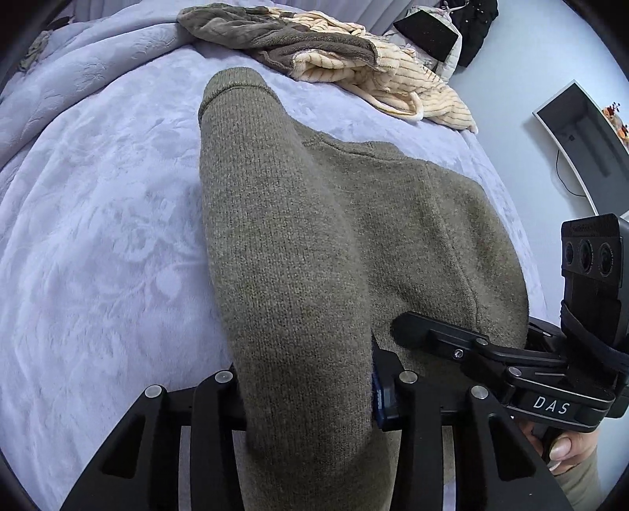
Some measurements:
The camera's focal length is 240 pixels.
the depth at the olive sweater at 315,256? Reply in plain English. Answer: Depth: 8.1 cm.
